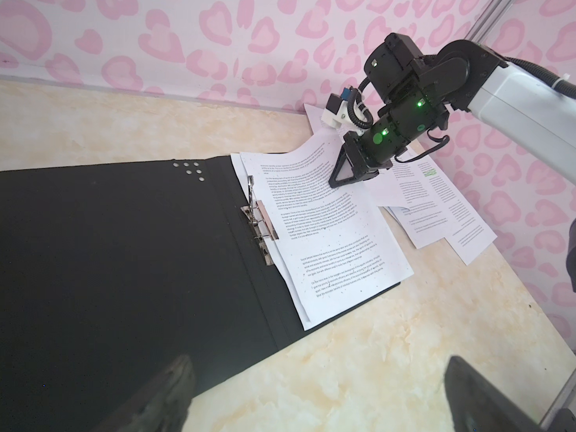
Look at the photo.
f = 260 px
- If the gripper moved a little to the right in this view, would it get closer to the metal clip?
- No
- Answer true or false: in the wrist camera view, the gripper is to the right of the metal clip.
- True
